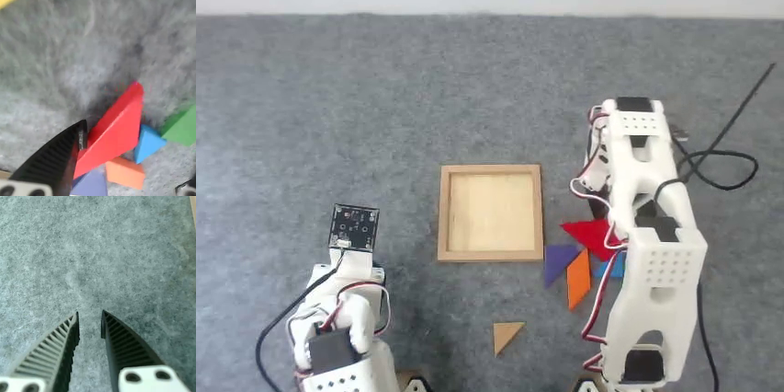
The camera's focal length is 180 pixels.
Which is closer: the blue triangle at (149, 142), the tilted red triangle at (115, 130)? Closer: the tilted red triangle
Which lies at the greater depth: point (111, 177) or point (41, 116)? It's point (111, 177).
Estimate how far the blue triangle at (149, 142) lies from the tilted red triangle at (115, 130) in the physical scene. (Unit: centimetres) approx 4.4 centimetres
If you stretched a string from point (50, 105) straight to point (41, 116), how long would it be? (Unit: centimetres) 1.1 centimetres or so.
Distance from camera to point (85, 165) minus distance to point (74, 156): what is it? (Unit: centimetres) It's 2.9 centimetres farther away.
